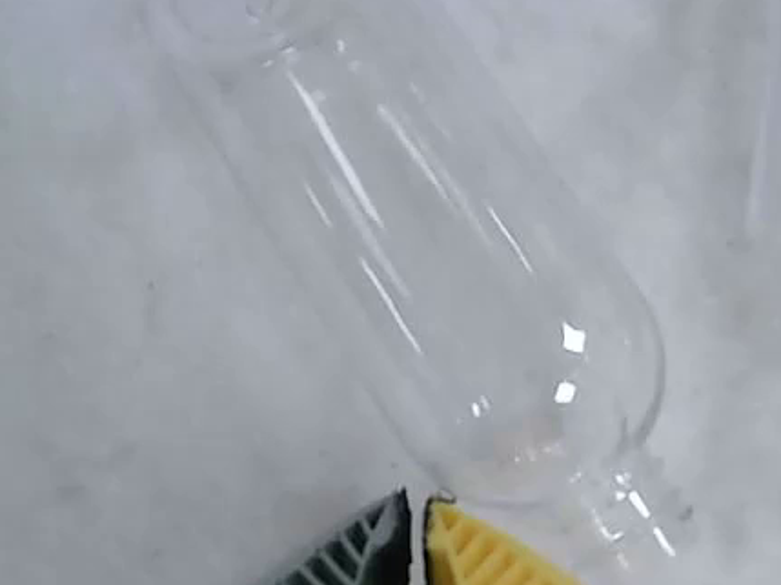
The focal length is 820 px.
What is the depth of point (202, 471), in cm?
16.5
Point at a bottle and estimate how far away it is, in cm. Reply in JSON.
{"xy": [497, 336], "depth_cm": 16.9}
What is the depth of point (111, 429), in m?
0.166
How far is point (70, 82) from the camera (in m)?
0.176
